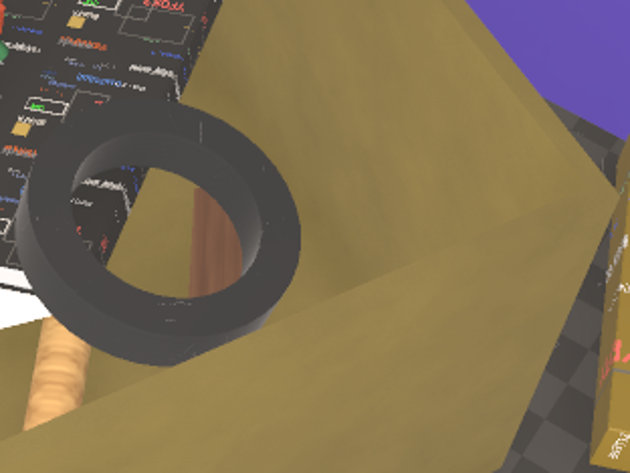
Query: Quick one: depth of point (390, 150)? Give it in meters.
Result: roughly 0.703 meters
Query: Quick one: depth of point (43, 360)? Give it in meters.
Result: roughly 0.724 meters
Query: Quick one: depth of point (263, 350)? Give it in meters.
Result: roughly 0.514 meters
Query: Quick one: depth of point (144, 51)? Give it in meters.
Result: roughly 0.677 meters
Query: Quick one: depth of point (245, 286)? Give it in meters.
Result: roughly 0.594 meters
